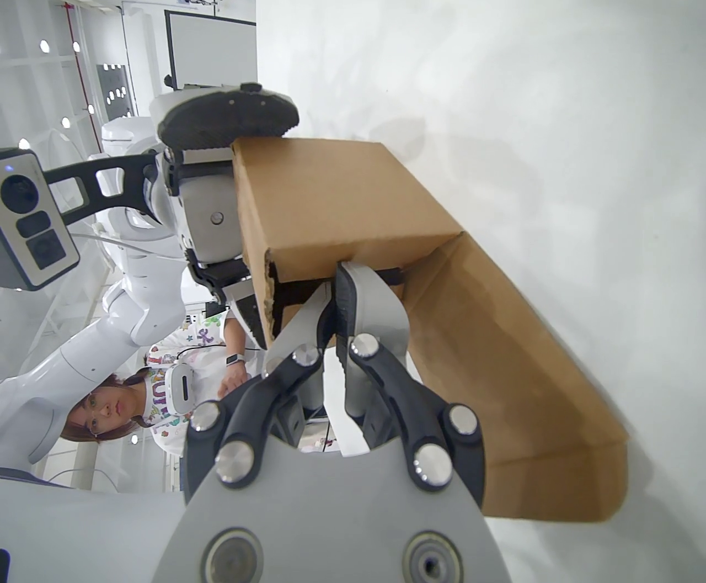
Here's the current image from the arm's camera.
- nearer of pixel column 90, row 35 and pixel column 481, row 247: pixel column 481, row 247
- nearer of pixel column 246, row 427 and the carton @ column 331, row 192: pixel column 246, row 427
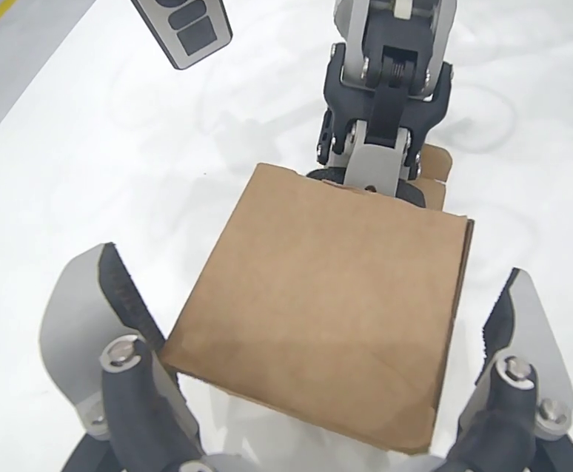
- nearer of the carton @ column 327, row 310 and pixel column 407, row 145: the carton @ column 327, row 310
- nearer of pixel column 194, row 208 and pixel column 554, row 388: pixel column 554, row 388
